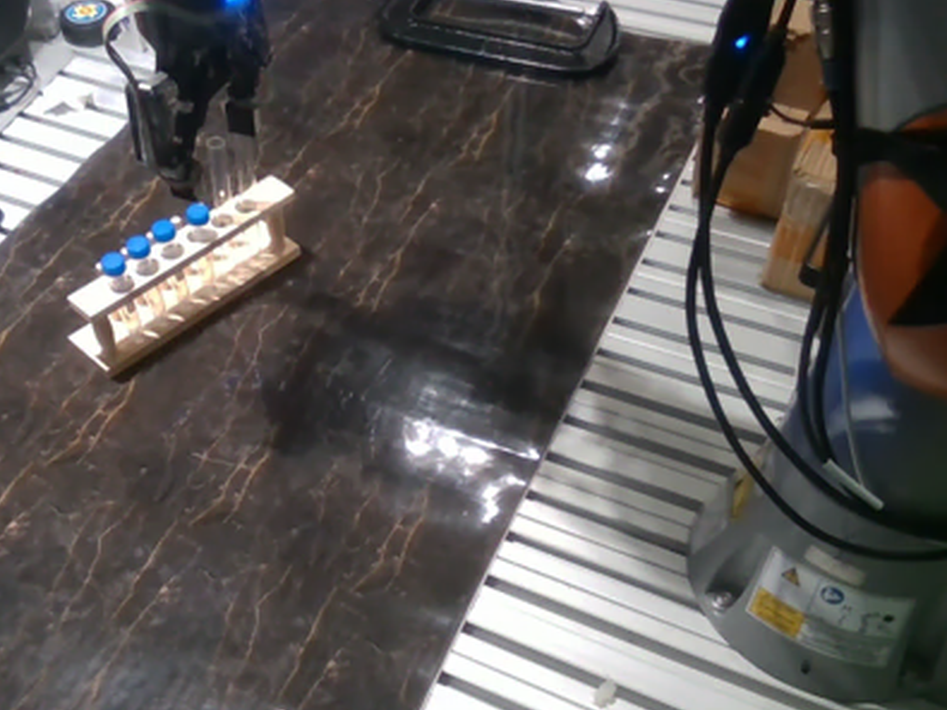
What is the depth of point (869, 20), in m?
0.47
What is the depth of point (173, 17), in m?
0.71
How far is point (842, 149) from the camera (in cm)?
51.2
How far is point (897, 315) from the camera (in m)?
0.50
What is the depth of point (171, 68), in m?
0.74
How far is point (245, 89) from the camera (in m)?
0.83
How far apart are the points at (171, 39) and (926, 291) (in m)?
0.48
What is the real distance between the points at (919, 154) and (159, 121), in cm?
46.1
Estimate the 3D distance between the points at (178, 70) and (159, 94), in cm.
2.7
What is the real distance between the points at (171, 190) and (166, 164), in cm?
4.4
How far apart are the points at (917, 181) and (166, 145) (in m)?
0.47
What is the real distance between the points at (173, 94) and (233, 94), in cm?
8.4
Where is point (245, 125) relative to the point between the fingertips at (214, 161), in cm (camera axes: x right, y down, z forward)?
2.2, -3.2, 1.9
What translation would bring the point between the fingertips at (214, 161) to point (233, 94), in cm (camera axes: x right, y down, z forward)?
1.4, -5.2, 0.2
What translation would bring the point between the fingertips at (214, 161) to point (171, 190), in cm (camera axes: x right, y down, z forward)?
-2.6, 2.9, -3.9
